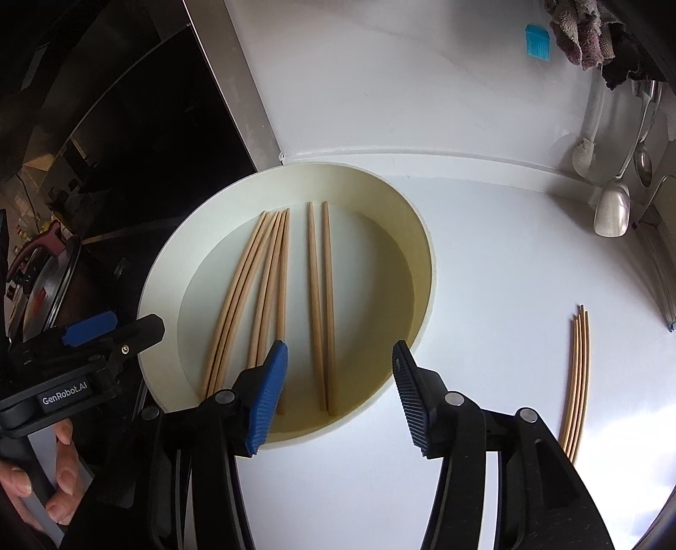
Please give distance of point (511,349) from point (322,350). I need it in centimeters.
18.0 centimeters
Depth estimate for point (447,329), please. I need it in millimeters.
229 millimeters
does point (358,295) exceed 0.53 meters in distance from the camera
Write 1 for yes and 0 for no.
0
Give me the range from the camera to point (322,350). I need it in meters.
0.212 meters
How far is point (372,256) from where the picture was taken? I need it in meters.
0.256 meters
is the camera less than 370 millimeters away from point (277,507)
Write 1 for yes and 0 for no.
1
